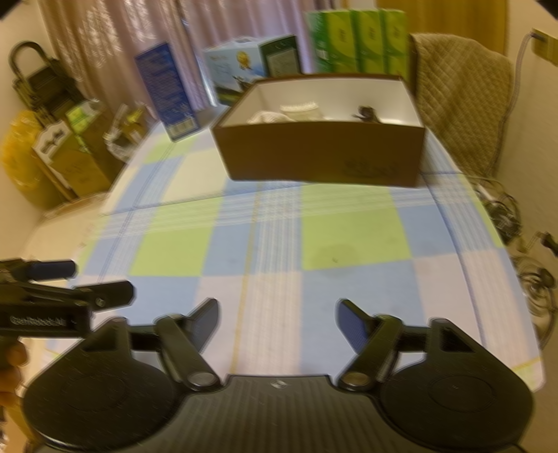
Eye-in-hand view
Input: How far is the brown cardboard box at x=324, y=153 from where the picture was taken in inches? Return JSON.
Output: {"result_in": 15.1}
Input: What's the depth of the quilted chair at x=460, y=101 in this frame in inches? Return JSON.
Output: {"result_in": 23.5}
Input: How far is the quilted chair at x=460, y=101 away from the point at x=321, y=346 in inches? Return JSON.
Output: {"result_in": 33.4}
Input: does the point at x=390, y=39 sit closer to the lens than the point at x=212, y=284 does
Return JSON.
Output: {"result": false}
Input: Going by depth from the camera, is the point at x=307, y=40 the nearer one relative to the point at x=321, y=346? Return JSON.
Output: {"result": false}
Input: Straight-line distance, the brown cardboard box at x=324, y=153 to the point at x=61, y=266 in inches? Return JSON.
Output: {"result_in": 15.0}
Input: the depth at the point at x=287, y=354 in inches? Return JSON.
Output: {"result_in": 10.7}
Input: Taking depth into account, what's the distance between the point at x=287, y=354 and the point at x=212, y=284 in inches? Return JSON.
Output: {"result_in": 5.7}
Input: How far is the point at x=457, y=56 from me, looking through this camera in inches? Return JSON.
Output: {"result_in": 19.3}
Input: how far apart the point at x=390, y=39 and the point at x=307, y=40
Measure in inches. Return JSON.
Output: {"result_in": 37.4}
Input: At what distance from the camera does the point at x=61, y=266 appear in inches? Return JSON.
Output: {"result_in": 7.4}
